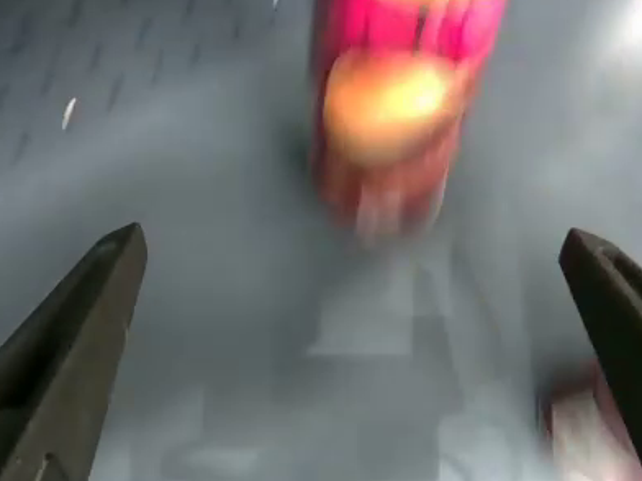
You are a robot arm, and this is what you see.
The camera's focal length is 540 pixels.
pixel [352, 36] distance from viewpoint:
17 centimeters
pixel [626, 275]–pixel [169, 246] distance:
20 centimeters
camera depth of pixel [619, 233]:
25 centimeters
pixel [556, 282] depth (from camera):
24 centimeters
shallower of pixel [107, 95] and pixel [626, 275]:
pixel [626, 275]
pixel [614, 156] depth from viewpoint:
27 centimeters
viewer distance to pixel [169, 246]:
25 centimeters
